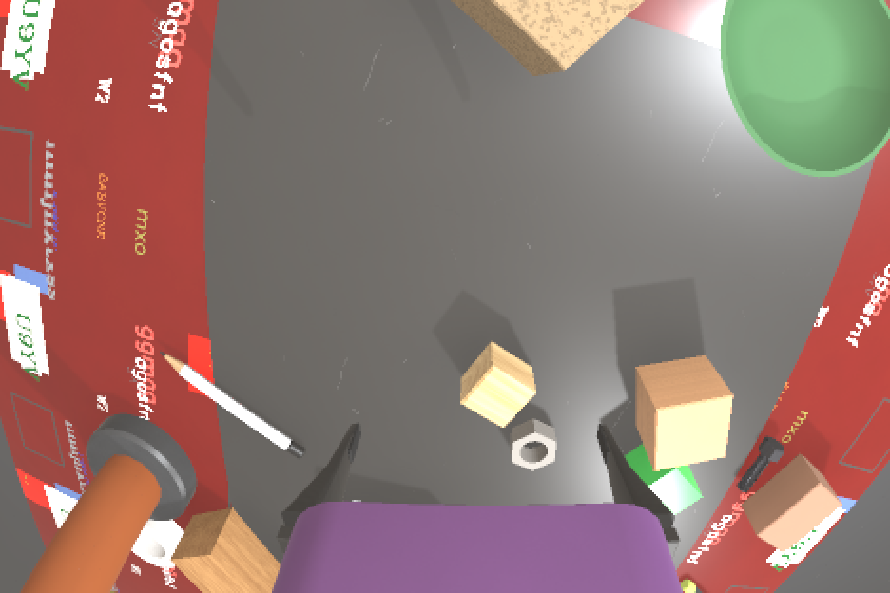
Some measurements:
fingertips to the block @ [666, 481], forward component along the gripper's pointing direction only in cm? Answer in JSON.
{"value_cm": 6}
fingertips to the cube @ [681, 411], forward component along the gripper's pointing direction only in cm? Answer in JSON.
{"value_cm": 5}
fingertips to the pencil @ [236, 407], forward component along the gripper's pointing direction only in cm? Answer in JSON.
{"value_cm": 9}
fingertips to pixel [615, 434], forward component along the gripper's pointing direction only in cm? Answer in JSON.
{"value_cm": 9}
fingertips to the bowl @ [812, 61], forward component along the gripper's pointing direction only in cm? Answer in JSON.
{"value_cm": 9}
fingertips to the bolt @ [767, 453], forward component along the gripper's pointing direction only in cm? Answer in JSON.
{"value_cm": 8}
